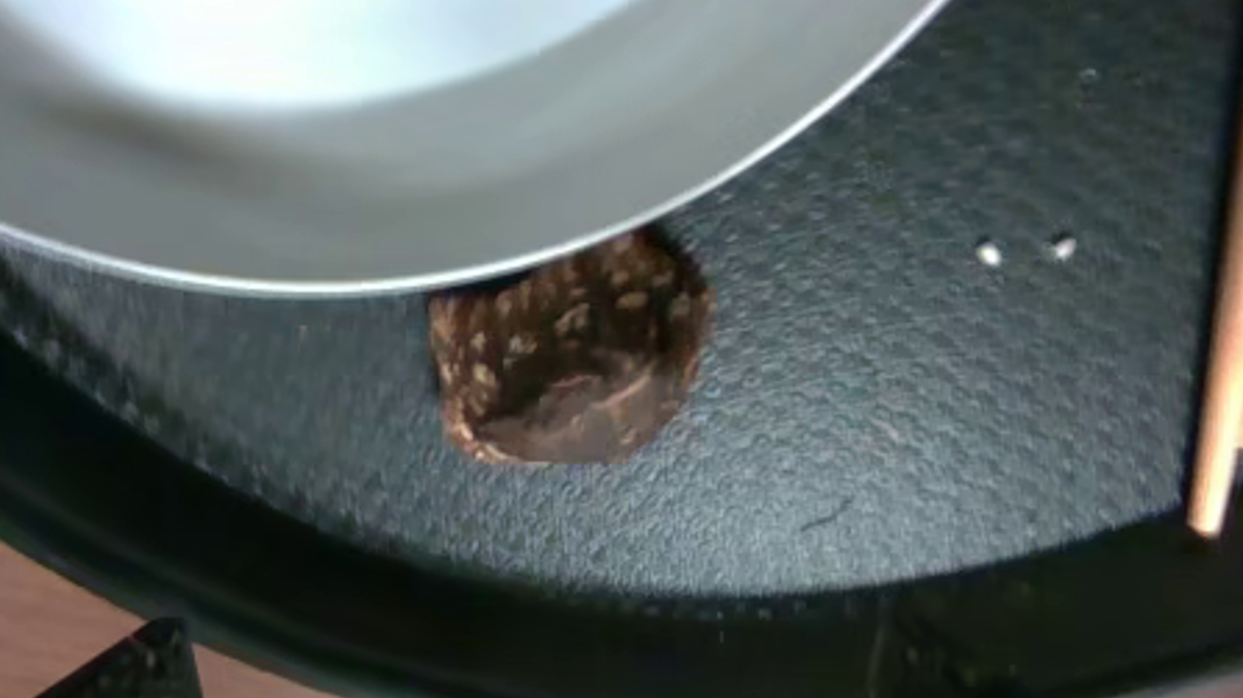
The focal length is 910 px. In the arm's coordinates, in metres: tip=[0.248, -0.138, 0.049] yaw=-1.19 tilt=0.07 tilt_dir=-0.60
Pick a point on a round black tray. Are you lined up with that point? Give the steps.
Round black tray: pixel (691, 663)
Spot straight below the gripper: (523, 477)
Gap right in the picture ≈ 0.031 m
Gap up in the picture ≈ -0.051 m
Picture right, in the arm's axes = (cos(yaw), sin(yaw)) = (cos(-1.19), sin(-1.19)) = (0.372, -0.928)
Picture up, in the arm's axes = (-sin(yaw), cos(yaw)) = (0.928, 0.372)
Move = gap right × picture right + gap up × picture up = 0.031 × (0.372, -0.928) + (-0.051) × (0.928, 0.372) = (-0.036, -0.048) m
New position = tip + move = (0.248, -0.138) + (-0.036, -0.048) = (0.212, -0.186) m
Distance to move = √((-0.036)² + (-0.048)²) = 0.060 m
Lined up (within 0.02 m)? 0.060 ≥ 0.02, so no
